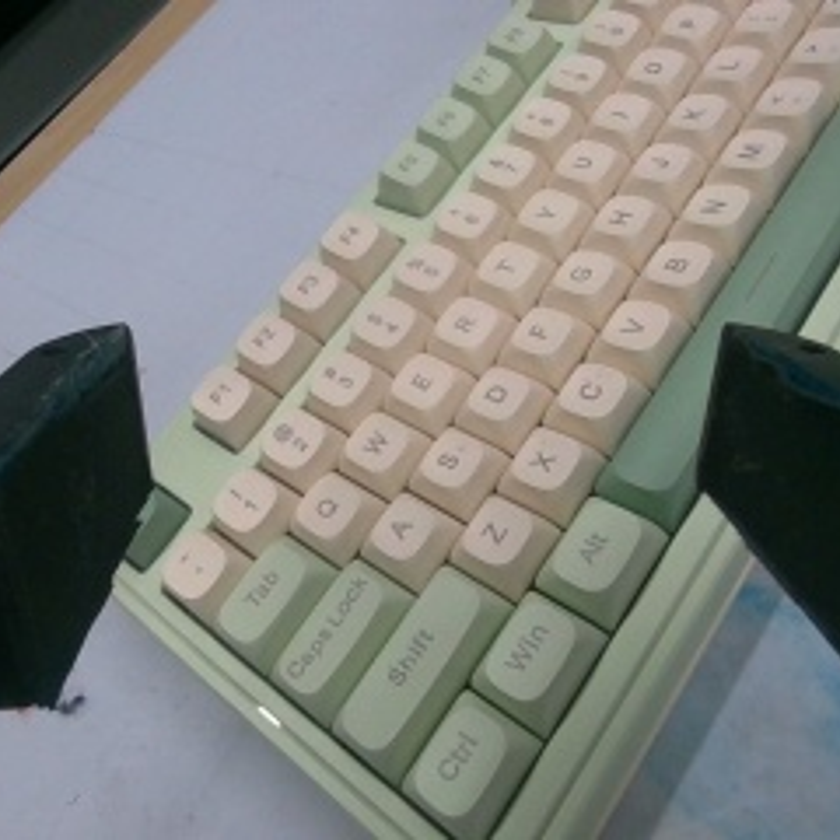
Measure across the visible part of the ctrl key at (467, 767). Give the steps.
True span ~ 1.7 cm
Endpoints: (429, 742), (511, 796)
Span in the image = sqrt((511 - 429)**2 + (796 - 742)**2) = 98 px
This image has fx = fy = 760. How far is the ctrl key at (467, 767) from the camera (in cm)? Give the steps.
Depth = focal length * true span / span in the image = 760 * 1.7 / 98 = 13.2 cm
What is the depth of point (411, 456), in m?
0.176
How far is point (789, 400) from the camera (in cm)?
8.8
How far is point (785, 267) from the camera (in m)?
0.163
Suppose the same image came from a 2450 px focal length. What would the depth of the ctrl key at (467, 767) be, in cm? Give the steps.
Depth = focal length * true span / span in the image = 2450 * 1.7 / 98 = 42.5 cm
